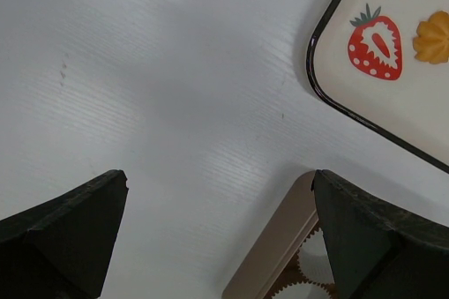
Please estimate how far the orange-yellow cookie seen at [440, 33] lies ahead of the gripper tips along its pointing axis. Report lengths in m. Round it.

Roughly 0.17 m ahead of the tips.

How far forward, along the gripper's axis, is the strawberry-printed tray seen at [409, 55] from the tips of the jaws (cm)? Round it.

Looks like 16 cm.

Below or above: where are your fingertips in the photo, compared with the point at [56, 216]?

The fingertips appear above the point at [56, 216] in the photo.

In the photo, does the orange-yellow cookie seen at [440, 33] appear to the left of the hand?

no

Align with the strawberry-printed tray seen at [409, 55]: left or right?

Right, no doubt.

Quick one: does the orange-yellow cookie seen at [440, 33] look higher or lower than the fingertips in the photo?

The orange-yellow cookie seen at [440, 33] is higher in the photo.

